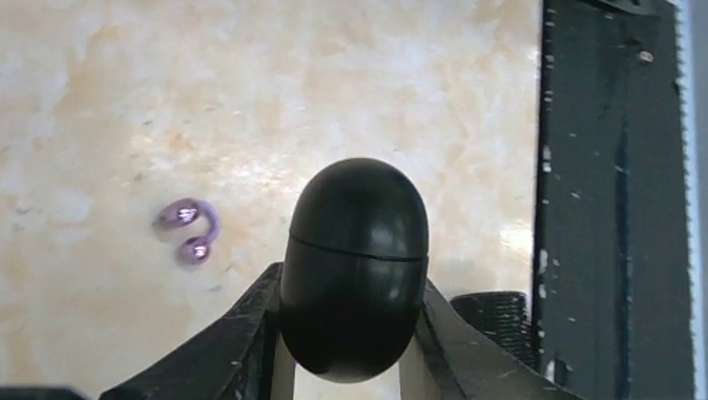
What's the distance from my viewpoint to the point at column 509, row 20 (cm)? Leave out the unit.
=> 39.5
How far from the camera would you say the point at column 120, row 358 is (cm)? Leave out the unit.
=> 25.9
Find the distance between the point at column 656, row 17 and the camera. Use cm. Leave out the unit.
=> 44.5
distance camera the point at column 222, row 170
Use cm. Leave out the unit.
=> 29.7
